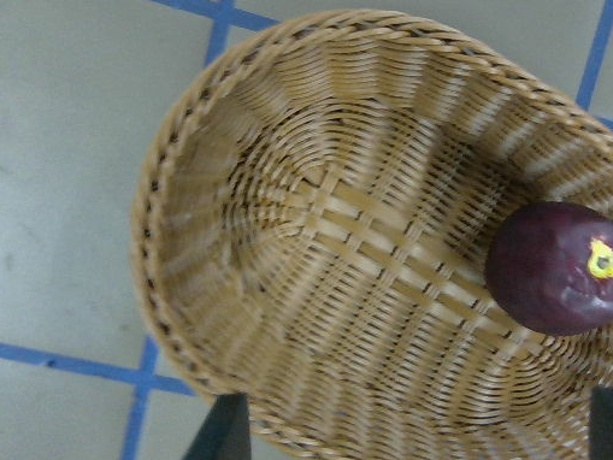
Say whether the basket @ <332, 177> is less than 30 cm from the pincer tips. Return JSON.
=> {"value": true}
